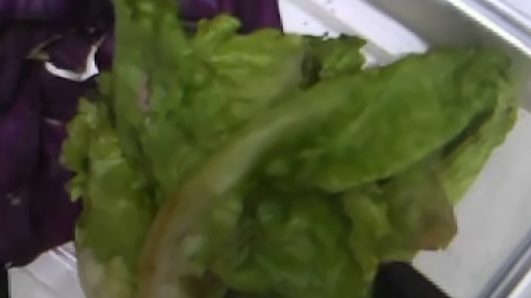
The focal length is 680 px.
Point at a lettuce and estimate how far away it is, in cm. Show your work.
Position in the image: (279, 183)
Edges: (66, 167), (455, 231)
Size in pixels = √((455 - 66)² + (231 - 167)²) = 394 px
Actual size ≈ 10.0 cm
Depth = focal length · actual size / size in pixels = 680 · 10.0 / 394 = 17.3 cm
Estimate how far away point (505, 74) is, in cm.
16.5
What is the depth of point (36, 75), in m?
0.192
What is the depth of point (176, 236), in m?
0.168
